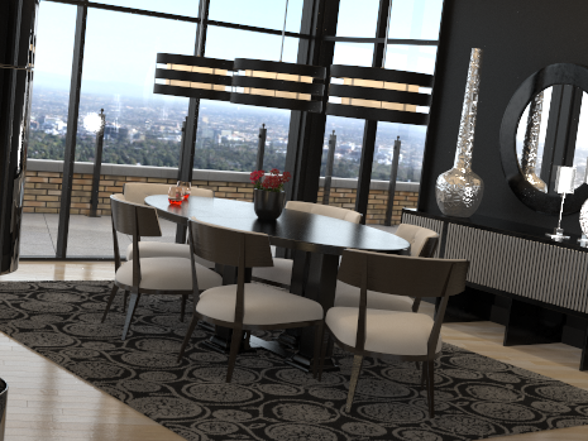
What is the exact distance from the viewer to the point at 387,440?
500cm

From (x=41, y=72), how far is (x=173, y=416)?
4.35 metres

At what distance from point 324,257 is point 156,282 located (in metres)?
1.00

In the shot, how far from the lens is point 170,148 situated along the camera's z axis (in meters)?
9.34

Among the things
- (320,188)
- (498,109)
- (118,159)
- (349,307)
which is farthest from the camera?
(320,188)

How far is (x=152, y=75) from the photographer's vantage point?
30.0 feet

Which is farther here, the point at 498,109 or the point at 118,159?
the point at 118,159

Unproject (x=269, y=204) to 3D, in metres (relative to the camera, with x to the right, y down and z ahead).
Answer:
(-0.14, -0.09, 6.46)

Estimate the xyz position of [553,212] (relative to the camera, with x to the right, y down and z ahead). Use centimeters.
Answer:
(182, -5, 790)

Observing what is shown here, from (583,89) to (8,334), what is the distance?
13.7 ft

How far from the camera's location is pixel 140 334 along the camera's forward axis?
257 inches

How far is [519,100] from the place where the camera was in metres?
8.18

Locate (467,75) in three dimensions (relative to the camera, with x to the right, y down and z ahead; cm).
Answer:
(133, -111, 862)

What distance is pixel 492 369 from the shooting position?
666cm

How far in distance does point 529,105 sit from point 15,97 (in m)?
5.60

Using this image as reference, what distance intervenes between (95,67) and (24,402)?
14.3 feet

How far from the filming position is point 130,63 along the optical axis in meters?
9.00

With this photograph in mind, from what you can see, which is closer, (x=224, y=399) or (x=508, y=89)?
(x=224, y=399)

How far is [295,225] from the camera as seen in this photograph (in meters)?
6.35

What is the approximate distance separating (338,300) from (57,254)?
338 cm

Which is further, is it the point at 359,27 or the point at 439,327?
the point at 359,27

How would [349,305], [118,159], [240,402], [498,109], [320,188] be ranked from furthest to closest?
[320,188], [118,159], [498,109], [349,305], [240,402]

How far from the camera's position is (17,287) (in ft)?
24.6
